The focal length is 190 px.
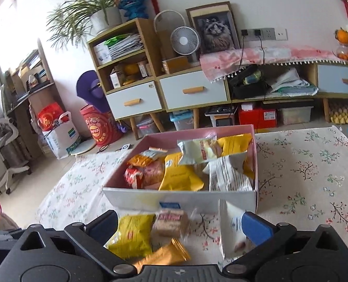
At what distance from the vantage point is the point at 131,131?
1.572 metres

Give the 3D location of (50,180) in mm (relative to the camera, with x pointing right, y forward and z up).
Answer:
(-997, 1301, -286)

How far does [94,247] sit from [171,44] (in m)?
1.220

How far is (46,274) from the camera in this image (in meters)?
0.040

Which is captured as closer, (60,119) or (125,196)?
(125,196)

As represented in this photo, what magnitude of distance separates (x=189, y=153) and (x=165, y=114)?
3.348ft

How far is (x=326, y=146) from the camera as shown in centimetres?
31.1

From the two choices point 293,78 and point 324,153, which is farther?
point 293,78

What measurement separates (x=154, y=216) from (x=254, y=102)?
0.972 meters

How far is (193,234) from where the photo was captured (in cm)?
23.5

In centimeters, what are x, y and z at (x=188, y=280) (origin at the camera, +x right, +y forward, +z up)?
(0.4, 4.6, -4.1)

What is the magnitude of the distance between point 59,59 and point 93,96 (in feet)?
2.282

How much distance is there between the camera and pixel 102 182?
1.395 feet

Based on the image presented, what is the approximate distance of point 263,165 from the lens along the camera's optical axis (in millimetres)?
319

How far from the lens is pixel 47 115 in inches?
56.23

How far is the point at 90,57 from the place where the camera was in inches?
53.91

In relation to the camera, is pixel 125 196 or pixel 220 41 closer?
pixel 125 196

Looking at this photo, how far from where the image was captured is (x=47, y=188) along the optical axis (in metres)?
1.209

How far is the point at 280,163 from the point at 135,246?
278 mm

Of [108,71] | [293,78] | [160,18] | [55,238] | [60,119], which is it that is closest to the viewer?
[55,238]

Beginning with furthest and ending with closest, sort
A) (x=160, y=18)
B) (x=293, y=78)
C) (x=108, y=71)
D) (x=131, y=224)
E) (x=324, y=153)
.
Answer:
1. (x=108, y=71)
2. (x=160, y=18)
3. (x=293, y=78)
4. (x=324, y=153)
5. (x=131, y=224)

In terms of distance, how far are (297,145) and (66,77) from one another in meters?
1.850

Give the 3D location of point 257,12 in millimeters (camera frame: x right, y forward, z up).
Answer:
(519, 960, 858)
